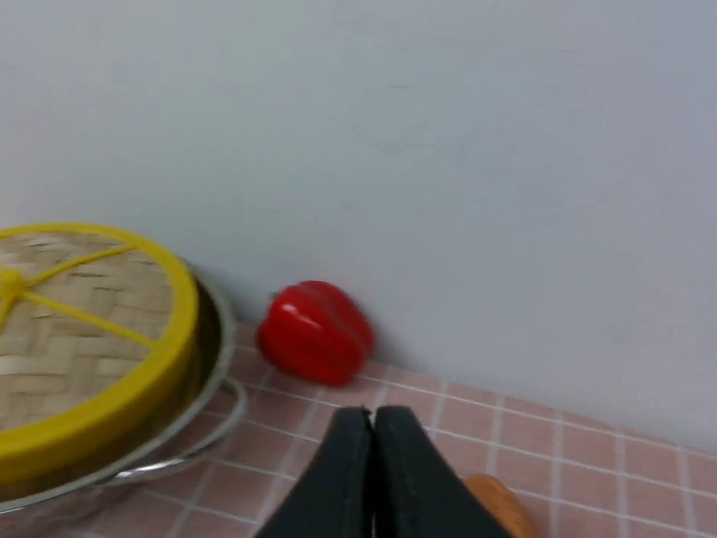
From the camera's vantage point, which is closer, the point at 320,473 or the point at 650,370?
the point at 320,473

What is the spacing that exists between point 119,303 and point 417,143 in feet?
0.73

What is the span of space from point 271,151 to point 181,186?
0.09 metres

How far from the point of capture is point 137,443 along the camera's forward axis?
1.290 feet

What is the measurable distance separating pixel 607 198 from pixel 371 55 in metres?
0.18

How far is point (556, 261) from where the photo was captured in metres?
0.48

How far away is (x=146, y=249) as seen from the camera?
48.6cm

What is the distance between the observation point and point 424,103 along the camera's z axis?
0.44 meters

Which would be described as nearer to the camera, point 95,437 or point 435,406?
point 95,437

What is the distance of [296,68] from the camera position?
0.46 m

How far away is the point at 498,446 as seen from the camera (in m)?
0.49

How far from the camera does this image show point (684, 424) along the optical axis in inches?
20.33

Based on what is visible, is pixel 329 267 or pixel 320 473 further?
pixel 329 267

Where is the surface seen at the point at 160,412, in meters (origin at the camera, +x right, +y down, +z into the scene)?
(-0.120, 0.087, 0.408)

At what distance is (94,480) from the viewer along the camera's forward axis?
364 mm

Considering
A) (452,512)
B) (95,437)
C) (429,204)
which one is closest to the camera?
(452,512)

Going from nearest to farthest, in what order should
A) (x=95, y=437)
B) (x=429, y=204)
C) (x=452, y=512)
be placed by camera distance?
(x=452, y=512)
(x=95, y=437)
(x=429, y=204)

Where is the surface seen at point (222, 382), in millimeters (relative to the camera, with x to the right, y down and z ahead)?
(-87, 73, 432)

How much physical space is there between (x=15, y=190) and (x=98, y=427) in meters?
0.32

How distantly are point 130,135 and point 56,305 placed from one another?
16.4 cm

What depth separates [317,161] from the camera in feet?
1.61

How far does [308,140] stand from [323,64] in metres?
0.06

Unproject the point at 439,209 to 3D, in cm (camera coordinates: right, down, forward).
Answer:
(5.8, -4.2, 48.2)
